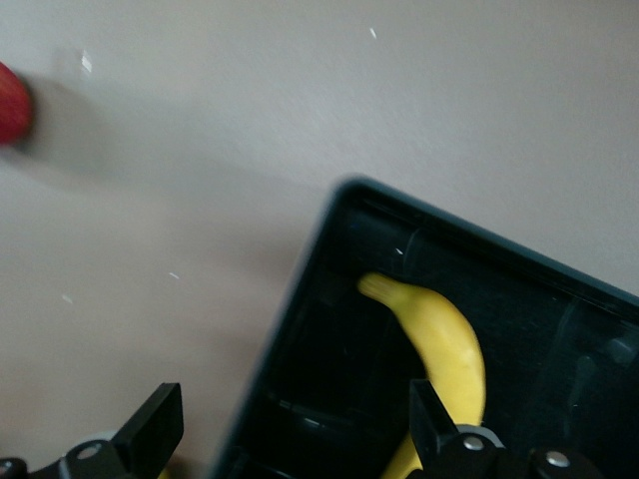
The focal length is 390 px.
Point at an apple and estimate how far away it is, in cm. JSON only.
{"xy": [16, 109], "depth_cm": 26.2}
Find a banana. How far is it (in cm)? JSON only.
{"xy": [437, 329], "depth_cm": 24.8}
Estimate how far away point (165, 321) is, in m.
0.295
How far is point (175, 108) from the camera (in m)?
0.273
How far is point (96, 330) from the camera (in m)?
0.300
